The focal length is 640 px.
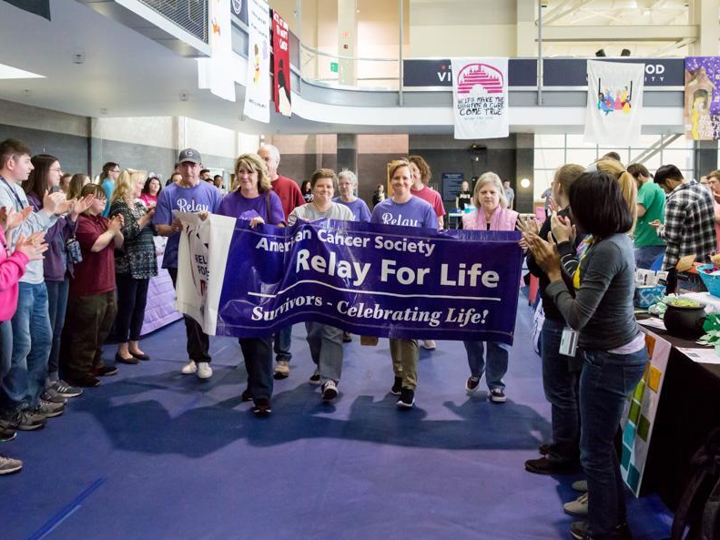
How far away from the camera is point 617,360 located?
2453mm

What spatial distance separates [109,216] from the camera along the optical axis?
5.30 metres

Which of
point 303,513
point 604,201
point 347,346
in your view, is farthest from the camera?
point 347,346

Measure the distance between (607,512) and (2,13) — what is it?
6.10m

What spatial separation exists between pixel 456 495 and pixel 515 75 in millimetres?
12680

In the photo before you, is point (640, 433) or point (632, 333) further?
point (640, 433)

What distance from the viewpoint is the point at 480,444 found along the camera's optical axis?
12.4ft

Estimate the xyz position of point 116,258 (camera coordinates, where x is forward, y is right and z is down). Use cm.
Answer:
(536, -203, -10)

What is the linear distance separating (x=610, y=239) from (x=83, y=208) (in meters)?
3.01

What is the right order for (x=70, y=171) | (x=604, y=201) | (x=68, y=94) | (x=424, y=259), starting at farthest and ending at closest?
(x=70, y=171) > (x=68, y=94) > (x=424, y=259) > (x=604, y=201)

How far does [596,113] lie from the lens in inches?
525

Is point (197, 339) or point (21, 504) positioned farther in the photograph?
point (197, 339)

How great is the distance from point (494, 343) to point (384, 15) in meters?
19.3

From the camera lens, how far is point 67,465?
3443 mm

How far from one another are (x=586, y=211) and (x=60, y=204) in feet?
9.37

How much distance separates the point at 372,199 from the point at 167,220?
1327 centimetres

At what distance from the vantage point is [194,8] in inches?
269

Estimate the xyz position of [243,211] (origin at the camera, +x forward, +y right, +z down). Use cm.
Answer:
(447, -81, -40)

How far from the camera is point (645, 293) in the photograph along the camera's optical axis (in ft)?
12.6

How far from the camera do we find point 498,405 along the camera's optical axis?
4480 millimetres

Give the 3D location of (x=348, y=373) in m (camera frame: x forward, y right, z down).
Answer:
(5.28, -0.10, 0.85)

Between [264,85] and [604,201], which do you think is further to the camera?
[264,85]

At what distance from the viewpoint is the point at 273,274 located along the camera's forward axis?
405cm
